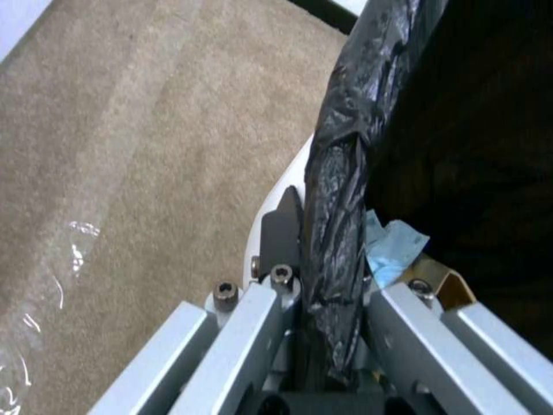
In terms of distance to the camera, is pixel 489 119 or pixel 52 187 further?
pixel 52 187

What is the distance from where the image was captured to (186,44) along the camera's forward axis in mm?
597

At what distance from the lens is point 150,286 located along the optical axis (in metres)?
0.390

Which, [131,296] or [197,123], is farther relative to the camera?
[197,123]

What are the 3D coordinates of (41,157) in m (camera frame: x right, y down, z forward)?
(-0.341, -0.055, 0.403)

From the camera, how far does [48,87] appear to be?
0.448m

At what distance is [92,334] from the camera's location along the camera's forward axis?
13.59 inches

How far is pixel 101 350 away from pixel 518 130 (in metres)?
0.435

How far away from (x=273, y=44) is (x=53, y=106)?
1.563 ft

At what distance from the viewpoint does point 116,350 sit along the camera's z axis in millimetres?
348

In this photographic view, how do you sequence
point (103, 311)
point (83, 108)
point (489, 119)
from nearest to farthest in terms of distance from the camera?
point (489, 119)
point (103, 311)
point (83, 108)

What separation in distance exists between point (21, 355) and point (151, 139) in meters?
0.279

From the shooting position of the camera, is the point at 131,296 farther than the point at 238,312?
Yes

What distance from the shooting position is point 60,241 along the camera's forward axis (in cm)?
37.1

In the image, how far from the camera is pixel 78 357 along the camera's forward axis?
332 millimetres

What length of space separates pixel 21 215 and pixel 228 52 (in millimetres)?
444

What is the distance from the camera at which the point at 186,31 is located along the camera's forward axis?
2.006 ft

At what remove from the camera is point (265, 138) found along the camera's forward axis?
0.574 meters

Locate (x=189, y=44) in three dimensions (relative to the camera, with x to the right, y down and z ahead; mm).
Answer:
(-186, -263, 600)

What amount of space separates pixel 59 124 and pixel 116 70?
129 millimetres

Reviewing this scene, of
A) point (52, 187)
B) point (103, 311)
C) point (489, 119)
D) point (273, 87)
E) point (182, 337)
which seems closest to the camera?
point (182, 337)

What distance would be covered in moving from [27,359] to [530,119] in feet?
1.596

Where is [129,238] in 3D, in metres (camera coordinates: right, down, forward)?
(-0.212, 0.033, 0.404)
